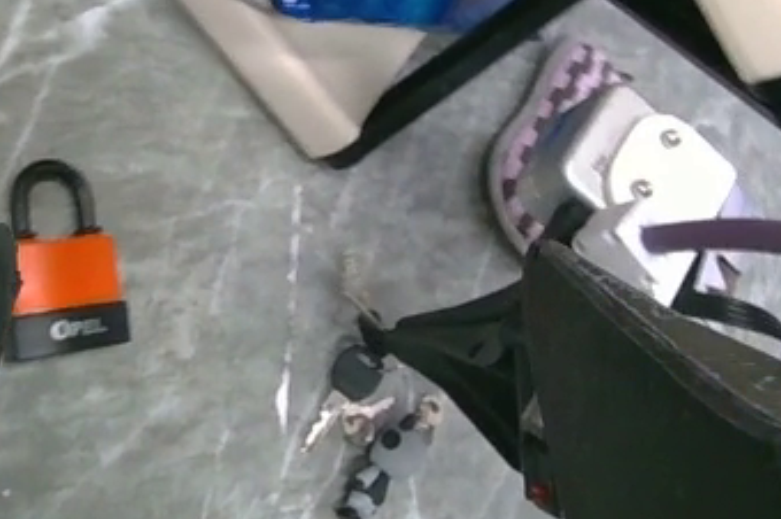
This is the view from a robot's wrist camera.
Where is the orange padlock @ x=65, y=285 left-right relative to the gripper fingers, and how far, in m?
Left 0.081 m.
